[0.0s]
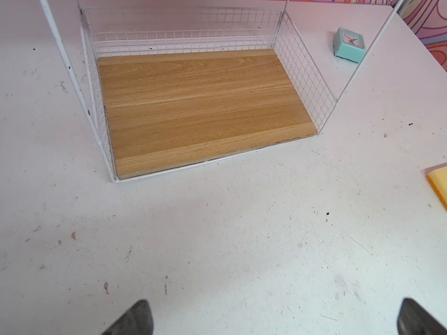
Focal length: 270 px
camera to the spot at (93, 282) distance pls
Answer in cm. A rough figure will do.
30

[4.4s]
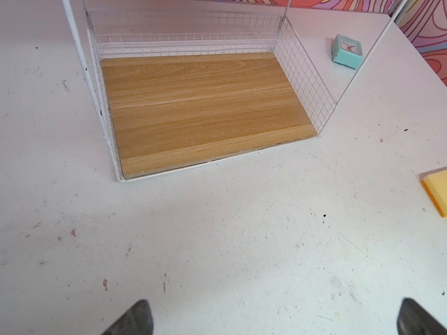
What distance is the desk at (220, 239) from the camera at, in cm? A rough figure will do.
34

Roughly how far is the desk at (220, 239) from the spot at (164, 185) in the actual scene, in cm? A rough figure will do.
10

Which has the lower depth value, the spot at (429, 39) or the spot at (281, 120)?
spot at (281, 120)

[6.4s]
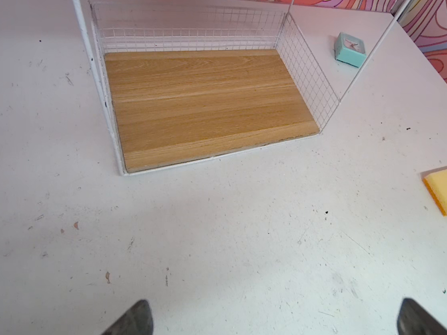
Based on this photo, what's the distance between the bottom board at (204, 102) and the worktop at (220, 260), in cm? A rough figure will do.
21

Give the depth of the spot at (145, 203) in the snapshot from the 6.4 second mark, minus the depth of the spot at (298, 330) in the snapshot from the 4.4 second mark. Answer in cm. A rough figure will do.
5

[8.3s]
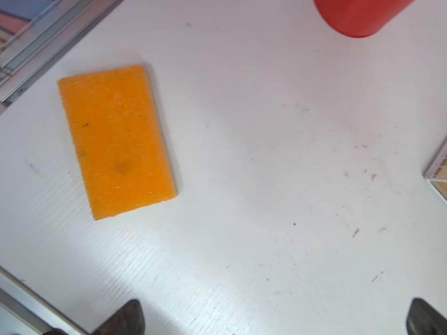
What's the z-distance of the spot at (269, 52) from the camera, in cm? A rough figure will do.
28

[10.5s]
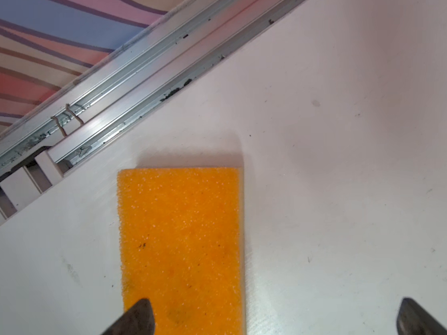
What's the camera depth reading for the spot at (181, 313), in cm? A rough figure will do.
16

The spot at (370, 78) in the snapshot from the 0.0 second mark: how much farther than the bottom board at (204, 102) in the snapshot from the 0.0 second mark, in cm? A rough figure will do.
11

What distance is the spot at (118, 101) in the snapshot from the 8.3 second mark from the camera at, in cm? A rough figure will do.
25

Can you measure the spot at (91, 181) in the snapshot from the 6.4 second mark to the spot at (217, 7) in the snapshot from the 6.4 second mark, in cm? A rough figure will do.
41

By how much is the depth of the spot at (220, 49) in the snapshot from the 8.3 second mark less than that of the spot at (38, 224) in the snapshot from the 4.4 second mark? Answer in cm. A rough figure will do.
5

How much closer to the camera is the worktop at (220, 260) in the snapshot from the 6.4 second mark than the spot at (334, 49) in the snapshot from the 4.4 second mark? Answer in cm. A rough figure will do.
23

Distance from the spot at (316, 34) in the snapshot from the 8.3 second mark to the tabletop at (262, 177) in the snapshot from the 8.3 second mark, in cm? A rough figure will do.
16

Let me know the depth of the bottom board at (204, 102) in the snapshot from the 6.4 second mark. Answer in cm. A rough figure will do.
41

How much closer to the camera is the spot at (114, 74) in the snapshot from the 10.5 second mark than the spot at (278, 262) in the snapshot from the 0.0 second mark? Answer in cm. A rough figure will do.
9

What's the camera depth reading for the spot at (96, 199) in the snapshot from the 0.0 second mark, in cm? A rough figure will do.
34

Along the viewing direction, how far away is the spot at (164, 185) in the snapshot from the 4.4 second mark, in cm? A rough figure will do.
36

